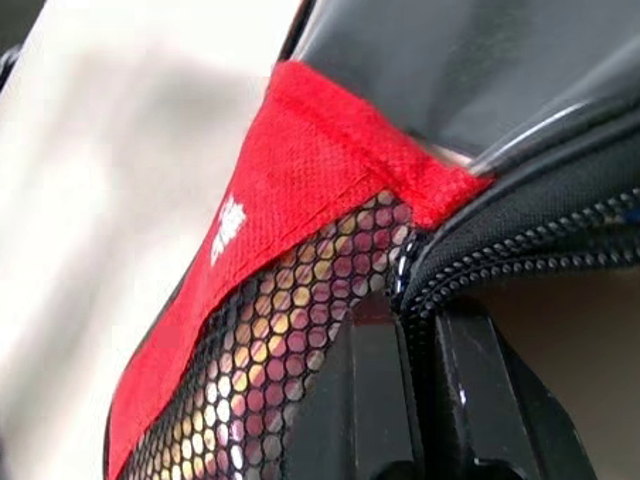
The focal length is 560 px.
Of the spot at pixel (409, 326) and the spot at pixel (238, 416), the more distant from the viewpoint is the spot at pixel (238, 416).
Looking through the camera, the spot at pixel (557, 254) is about 7 cm away.
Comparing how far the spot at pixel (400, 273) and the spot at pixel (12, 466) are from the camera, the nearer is the spot at pixel (400, 273).
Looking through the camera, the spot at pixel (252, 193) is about 12 cm away.
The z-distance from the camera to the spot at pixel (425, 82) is 12 cm.
